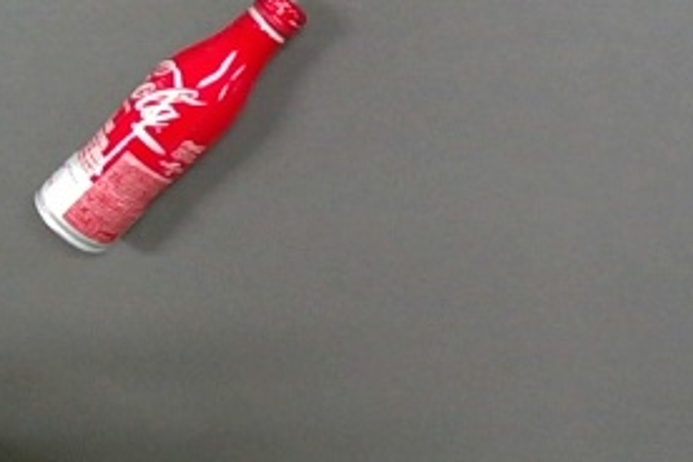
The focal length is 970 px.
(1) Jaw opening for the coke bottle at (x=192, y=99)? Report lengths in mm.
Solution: My estimate is 51 mm.
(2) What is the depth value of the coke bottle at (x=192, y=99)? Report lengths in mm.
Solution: It's 526 mm away.
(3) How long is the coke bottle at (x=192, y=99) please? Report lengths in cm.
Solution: Estimated 18.9 cm.
